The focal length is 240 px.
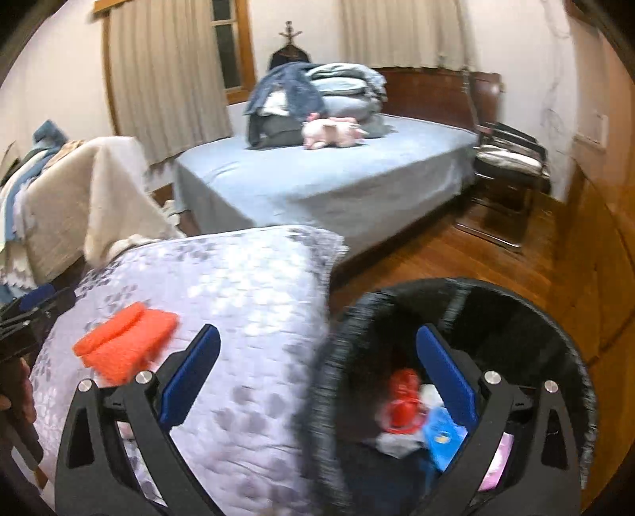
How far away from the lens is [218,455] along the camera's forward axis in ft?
0.511

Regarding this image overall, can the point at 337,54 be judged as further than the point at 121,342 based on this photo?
Yes

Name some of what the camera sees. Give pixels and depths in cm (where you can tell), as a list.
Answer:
- blue tube (443, 435)
- black-lined trash bin (457, 318): 26.3 cm
- red ring (403, 391)

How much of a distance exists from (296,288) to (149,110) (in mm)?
2483

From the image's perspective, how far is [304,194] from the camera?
27.11 inches

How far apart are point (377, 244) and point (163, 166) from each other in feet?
7.456

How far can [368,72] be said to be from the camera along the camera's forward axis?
41.00 inches

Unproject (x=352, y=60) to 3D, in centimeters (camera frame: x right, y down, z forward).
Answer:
(37.9, -224.3, 203.7)

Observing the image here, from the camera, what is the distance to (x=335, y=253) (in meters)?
0.487

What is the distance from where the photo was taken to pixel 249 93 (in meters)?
2.194

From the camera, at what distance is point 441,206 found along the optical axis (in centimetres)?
120.3

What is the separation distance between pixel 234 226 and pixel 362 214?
44.7 cm

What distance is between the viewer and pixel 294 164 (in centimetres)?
88.8

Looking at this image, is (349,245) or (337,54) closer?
(349,245)

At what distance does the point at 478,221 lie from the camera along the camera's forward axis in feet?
4.283

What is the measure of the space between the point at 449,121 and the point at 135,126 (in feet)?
9.527

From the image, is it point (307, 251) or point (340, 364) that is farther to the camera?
point (307, 251)

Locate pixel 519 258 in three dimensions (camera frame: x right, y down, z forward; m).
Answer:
(1.105, -0.012, 1.002)
